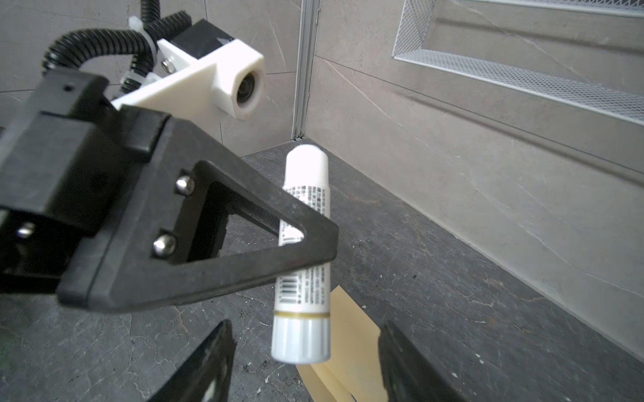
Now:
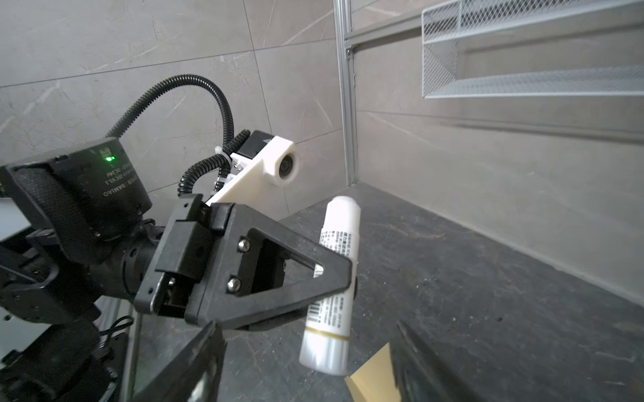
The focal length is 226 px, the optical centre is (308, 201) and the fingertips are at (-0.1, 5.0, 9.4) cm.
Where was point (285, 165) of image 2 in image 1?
[244, 88]
